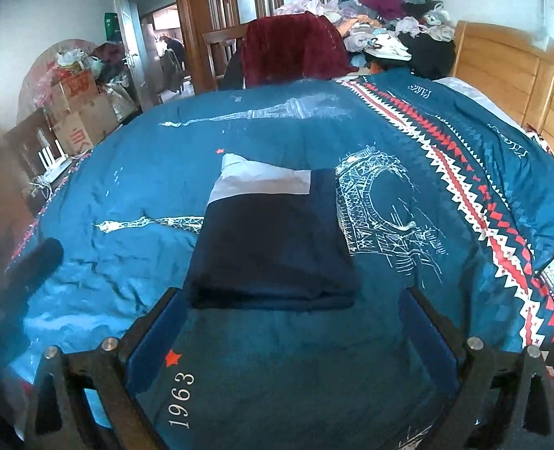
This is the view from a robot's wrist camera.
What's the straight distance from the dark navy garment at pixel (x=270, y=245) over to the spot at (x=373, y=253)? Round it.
0.16 m
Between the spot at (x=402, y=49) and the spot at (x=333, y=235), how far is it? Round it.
1.30 m
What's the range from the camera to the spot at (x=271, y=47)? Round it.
1.23 m
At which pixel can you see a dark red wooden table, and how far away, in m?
This photo doesn't show any dark red wooden table.
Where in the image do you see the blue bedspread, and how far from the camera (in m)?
(x=279, y=369), 0.28 m
